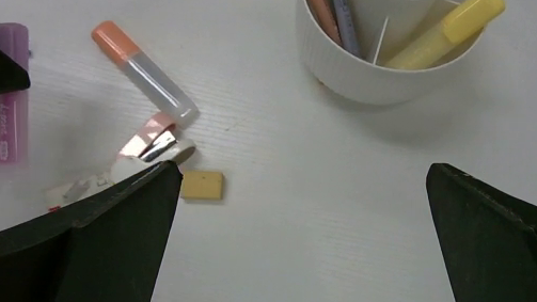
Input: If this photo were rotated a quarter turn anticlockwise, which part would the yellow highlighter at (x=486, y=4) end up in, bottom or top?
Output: Top.
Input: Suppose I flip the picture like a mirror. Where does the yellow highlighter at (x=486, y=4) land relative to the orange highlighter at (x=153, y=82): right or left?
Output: Left.
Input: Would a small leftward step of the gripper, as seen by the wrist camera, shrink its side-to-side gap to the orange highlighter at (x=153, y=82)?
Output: Yes.
